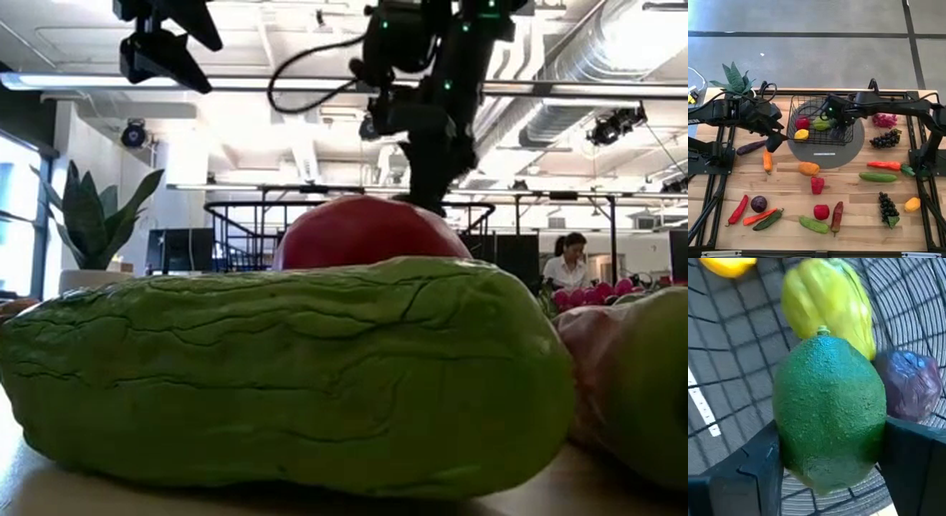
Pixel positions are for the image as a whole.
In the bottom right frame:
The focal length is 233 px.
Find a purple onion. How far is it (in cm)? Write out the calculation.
Location: (912, 386)
Opposite edges: (901, 350), (921, 420)
Size in pixels = sqrt((921 - 901)^2 + (420 - 350)^2) = 73 px
Real size ≈ 6.2 cm
Distance from the camera = focal length * real size / size in pixels = 233 * 6.2 / 73 = 19.8 cm
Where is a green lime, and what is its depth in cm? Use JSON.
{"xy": [828, 413], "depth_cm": 8.2}
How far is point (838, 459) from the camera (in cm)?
8.5
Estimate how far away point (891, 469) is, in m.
0.082
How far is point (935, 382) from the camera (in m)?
0.193
